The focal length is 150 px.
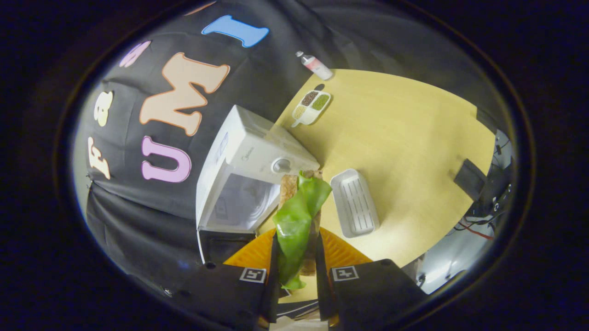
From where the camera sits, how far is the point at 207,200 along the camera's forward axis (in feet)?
1.09

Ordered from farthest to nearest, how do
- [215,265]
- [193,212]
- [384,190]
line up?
[193,212]
[384,190]
[215,265]

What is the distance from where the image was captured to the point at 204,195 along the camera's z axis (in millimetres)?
339

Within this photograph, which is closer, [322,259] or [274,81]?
[322,259]

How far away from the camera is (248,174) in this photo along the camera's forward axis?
0.32 meters

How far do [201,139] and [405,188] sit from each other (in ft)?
2.45

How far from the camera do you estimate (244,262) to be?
0.247 ft

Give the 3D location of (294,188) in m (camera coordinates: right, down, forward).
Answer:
(0.000, 0.018, 0.129)

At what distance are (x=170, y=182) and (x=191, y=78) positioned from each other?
0.60 metres

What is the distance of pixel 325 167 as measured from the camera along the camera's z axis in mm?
413

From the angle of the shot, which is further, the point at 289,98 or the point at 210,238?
the point at 289,98

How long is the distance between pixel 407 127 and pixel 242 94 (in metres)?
0.60

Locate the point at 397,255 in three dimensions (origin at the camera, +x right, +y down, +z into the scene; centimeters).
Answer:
(21.7, 20.5, 20.0)

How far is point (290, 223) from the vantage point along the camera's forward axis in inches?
3.99

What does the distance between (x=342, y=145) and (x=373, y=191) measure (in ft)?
0.56

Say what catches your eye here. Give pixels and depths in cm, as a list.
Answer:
- white tray (355, 203): 31.3 cm

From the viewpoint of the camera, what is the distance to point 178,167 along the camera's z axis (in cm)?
56.8

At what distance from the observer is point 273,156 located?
30.9 centimetres
